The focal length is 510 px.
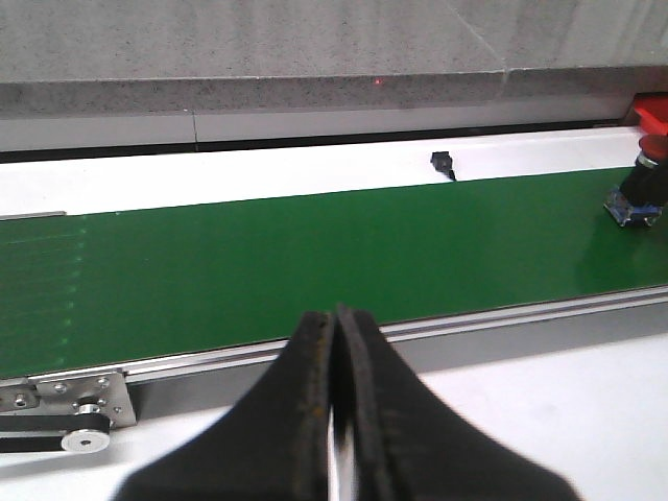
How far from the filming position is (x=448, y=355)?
1.397 ft

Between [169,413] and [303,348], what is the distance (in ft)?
1.040

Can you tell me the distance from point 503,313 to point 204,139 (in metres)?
0.402

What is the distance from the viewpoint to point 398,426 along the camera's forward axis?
0.067m

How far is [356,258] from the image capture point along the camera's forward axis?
403 millimetres

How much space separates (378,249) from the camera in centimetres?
41.2

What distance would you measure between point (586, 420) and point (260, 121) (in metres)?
0.446

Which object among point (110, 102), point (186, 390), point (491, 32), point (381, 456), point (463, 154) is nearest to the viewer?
point (381, 456)

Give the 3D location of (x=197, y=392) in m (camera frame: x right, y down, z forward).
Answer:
(-0.102, 0.123, 0.383)

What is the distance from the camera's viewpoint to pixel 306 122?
0.622 metres

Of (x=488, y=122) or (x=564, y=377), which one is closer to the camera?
(x=564, y=377)

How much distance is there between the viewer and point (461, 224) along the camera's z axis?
0.441m

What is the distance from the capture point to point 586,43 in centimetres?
69.6

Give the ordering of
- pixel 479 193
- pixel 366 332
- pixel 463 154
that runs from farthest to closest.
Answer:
pixel 463 154, pixel 479 193, pixel 366 332

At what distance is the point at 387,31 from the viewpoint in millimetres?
684

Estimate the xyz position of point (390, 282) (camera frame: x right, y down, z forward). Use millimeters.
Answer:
(42, 42, 387)

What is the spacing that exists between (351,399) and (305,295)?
0.942ft

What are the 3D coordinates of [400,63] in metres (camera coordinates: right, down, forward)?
(0.078, -0.196, 0.613)

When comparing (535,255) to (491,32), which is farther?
(491,32)

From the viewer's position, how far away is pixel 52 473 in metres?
0.335

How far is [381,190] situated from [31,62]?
0.395 metres

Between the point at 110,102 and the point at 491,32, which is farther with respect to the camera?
the point at 491,32

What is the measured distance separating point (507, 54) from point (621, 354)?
0.391 meters
